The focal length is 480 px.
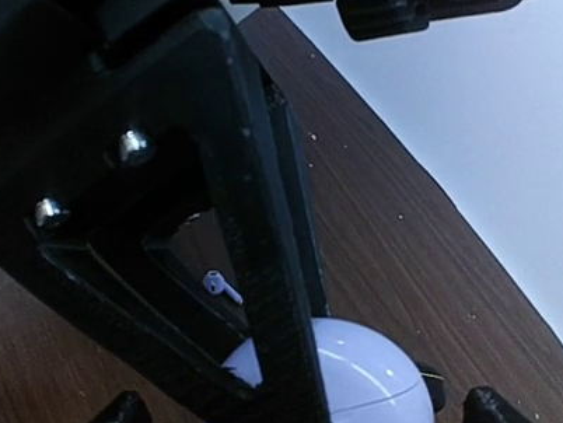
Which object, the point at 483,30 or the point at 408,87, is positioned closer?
the point at 483,30

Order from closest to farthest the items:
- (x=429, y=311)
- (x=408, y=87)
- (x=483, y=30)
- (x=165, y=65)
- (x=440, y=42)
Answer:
(x=165, y=65)
(x=429, y=311)
(x=483, y=30)
(x=440, y=42)
(x=408, y=87)

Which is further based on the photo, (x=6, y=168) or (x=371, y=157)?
(x=371, y=157)

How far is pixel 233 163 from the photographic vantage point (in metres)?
0.075

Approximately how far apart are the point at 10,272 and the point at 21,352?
20.4 centimetres

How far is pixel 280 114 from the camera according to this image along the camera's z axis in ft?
0.378

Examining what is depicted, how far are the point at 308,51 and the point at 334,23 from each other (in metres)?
0.073

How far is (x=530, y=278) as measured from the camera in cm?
59.3

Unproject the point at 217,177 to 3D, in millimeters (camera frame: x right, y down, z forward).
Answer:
(-10, -5, 75)

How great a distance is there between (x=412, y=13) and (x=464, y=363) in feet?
1.367

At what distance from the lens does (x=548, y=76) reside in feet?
1.741

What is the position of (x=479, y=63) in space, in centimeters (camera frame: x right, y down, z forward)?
(27.2, -19.9, 59.0)

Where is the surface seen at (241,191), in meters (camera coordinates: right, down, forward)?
(-0.006, -0.003, 0.076)

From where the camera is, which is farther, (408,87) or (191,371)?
(408,87)

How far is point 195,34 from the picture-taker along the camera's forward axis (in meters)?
0.070

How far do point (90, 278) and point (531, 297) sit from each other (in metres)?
0.647

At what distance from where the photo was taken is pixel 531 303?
57.8cm

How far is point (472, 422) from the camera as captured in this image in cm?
9.4

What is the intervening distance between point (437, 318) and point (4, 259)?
0.444 metres

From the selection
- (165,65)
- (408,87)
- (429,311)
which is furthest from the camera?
(408,87)

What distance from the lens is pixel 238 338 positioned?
0.114 meters

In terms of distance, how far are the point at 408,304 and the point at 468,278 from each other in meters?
0.133

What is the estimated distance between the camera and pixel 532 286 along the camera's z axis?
0.591 metres
